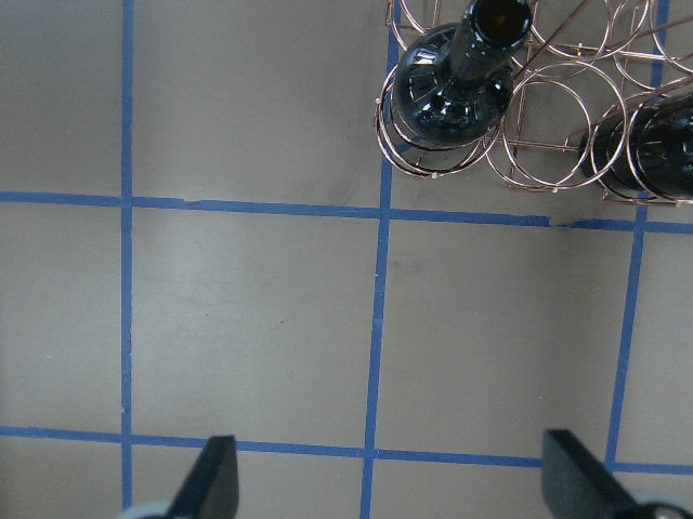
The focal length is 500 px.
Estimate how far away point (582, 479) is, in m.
0.120
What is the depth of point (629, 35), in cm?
44.5
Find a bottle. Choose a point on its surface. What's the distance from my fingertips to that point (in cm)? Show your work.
Where the fingertips would meet: pixel (385, 440), depth: about 16.0 cm
Bottle: pixel (453, 76), depth: about 26.1 cm
Ahead = object depth - fingertip depth = 26.1 - 16.0 = 10.1 cm
Right of the fingertips: about 4.2 cm
Down from the fingertips: about -15.3 cm
Total distance = sqrt(ahead^2 + right^2 + down^2) = sqrt(10.1^2 + 4.2^2 + (-15.3)^2) = 18.8 cm
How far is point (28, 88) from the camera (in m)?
0.467
